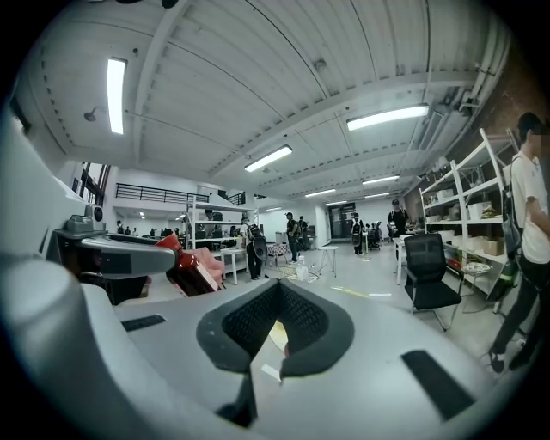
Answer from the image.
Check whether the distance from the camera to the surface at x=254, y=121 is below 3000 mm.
Yep
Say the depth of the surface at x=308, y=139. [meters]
2.434 m
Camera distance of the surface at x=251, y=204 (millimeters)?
4754 mm
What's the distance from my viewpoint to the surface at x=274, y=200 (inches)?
216.9 in
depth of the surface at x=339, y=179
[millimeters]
4547 mm
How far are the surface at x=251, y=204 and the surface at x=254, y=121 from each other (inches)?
124.2 in
